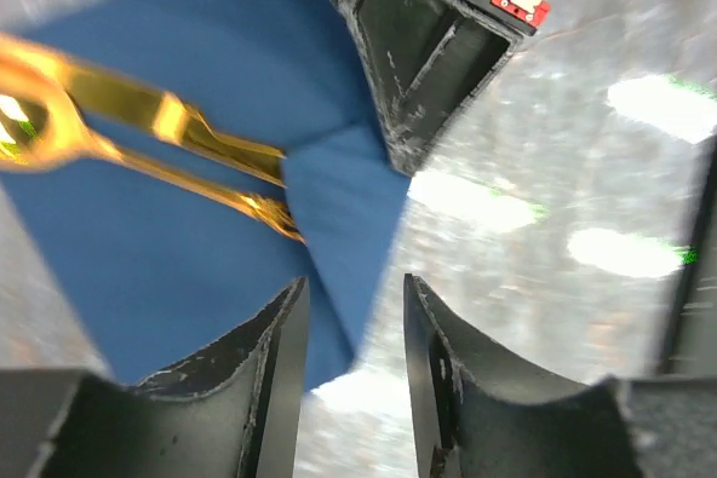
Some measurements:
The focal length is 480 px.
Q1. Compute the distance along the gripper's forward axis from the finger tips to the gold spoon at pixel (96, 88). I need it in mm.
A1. 92 mm in the pointing direction.

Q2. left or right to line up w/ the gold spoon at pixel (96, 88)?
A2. My answer: left.

